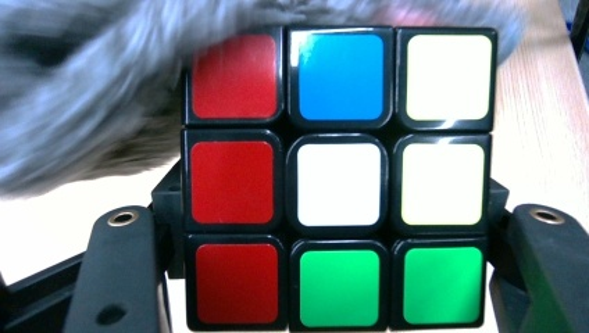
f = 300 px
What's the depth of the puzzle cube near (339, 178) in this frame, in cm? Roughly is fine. 7 centimetres
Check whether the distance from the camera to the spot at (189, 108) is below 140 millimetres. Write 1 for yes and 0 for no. 1
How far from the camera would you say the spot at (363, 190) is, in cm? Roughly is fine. 7 centimetres
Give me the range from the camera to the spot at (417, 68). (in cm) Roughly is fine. 7 centimetres
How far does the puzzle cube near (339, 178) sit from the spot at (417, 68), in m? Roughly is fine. 0.03 metres
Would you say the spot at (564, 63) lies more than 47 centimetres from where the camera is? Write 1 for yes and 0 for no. 0
